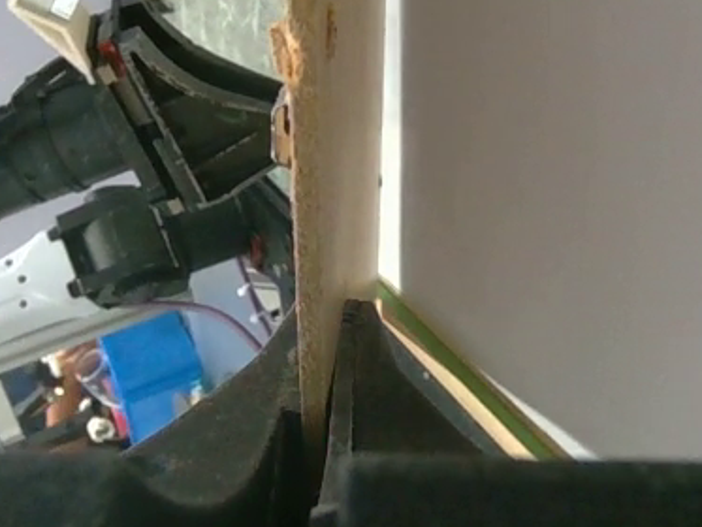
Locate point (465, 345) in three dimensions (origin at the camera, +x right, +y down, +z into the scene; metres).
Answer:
(0.062, 0.043, 0.440)

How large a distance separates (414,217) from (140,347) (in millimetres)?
760

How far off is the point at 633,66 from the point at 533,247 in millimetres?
106

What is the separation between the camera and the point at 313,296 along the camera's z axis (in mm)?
101

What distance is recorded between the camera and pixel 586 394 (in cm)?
35.6

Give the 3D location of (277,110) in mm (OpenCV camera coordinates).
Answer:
(-40, -85, 447)

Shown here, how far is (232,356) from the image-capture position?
3.110ft

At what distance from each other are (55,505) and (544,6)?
29.5cm

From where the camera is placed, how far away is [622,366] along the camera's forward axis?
12.85 inches

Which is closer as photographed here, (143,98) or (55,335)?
(143,98)

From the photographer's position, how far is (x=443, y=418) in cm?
9.1

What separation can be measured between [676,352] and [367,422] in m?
0.237

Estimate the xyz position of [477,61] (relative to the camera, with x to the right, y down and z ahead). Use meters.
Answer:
(0.054, -0.087, 0.345)

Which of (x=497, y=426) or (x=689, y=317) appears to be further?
(x=497, y=426)

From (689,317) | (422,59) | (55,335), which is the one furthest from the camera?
(55,335)

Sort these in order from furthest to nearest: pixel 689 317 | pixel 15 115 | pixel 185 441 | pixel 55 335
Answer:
pixel 55 335 → pixel 15 115 → pixel 689 317 → pixel 185 441

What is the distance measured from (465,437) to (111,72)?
372 mm

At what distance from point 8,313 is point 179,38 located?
0.270 metres

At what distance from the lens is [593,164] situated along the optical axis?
30.1 cm

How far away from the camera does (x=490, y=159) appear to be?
359mm

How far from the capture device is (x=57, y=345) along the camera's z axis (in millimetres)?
634

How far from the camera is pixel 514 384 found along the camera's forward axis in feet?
1.333

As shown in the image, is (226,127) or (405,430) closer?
(405,430)
